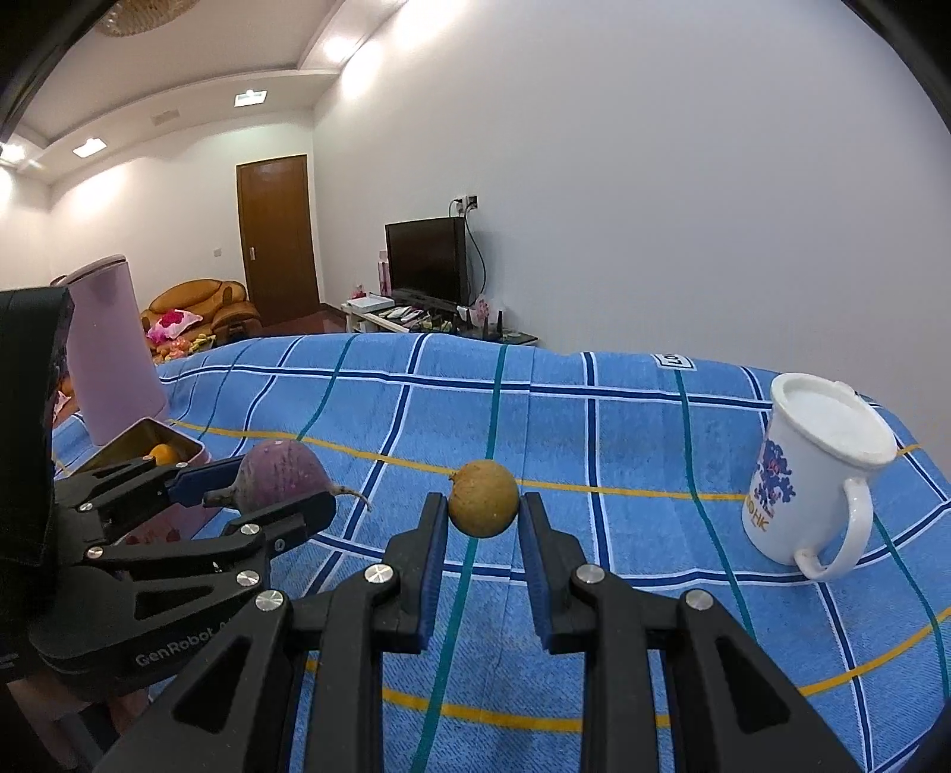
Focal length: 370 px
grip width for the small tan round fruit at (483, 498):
2.2 centimeters
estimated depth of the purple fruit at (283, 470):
13.8 centimeters
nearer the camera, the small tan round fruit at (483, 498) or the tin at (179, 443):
the small tan round fruit
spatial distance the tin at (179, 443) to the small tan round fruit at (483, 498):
29.6 centimeters
